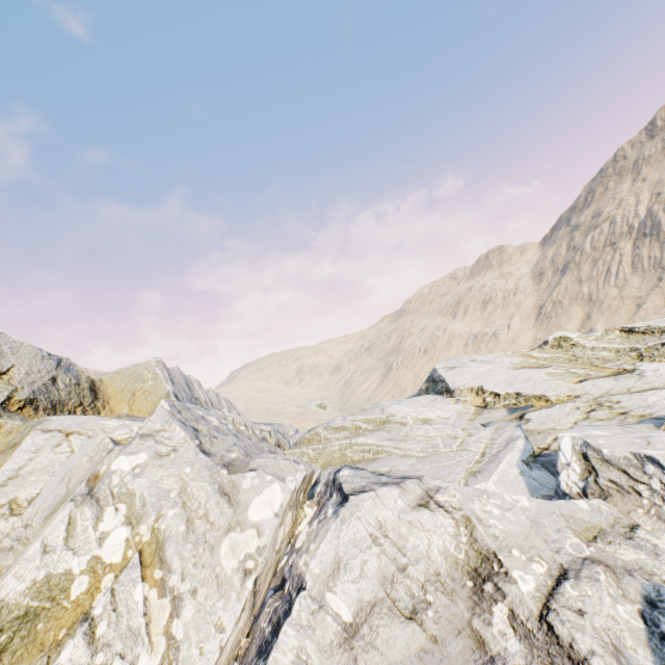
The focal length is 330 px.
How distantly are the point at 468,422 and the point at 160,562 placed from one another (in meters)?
10.7

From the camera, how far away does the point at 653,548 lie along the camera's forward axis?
501 cm

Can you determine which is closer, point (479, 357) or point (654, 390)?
point (654, 390)

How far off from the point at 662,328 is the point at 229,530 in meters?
16.7

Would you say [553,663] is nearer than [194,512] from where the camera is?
Yes

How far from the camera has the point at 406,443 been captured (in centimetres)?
1239

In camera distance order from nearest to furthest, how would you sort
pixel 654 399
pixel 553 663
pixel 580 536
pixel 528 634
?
1. pixel 553 663
2. pixel 528 634
3. pixel 580 536
4. pixel 654 399

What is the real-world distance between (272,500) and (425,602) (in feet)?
9.59

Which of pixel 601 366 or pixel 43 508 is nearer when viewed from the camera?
pixel 43 508

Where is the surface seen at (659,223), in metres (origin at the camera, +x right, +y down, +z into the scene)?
(45.79, -15.22, 46.59)

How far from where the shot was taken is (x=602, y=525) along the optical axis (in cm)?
553

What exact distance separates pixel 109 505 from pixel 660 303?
53.8m

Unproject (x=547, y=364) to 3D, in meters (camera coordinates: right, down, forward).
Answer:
(9.30, 1.37, 14.41)

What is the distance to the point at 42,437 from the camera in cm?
1063

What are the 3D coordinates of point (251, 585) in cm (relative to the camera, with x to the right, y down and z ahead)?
(-126, 396, 520)

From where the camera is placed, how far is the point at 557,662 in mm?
4012

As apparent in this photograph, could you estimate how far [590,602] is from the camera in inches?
172

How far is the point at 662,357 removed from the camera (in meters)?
12.0

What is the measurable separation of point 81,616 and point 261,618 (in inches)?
110

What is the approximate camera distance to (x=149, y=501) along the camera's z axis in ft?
20.9

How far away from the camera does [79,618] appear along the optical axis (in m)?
5.22

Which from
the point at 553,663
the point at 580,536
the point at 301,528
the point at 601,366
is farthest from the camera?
the point at 601,366

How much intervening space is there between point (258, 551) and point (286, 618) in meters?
1.02
